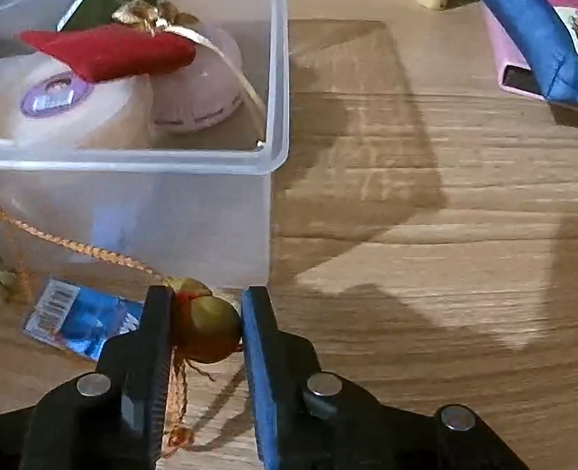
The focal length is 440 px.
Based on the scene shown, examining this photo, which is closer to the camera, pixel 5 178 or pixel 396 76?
pixel 5 178

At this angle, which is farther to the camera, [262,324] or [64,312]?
[64,312]

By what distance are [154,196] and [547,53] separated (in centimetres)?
19.4

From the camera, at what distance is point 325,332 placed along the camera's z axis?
0.157m

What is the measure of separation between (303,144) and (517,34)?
141 mm

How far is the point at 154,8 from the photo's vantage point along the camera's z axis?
166mm

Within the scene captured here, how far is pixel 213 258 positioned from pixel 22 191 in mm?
67

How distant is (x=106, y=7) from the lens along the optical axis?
6.90 inches

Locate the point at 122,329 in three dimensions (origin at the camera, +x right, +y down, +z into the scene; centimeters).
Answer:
(-5.9, 3.6, 15.0)

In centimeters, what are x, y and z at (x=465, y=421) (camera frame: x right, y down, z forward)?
(3.6, 3.6, 7.6)

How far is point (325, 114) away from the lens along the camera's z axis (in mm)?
226

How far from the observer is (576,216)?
184mm

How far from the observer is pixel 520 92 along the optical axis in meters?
0.235

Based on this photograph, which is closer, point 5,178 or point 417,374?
point 5,178

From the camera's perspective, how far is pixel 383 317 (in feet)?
0.525

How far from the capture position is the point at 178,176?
109mm

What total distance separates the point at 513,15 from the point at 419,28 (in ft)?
0.288
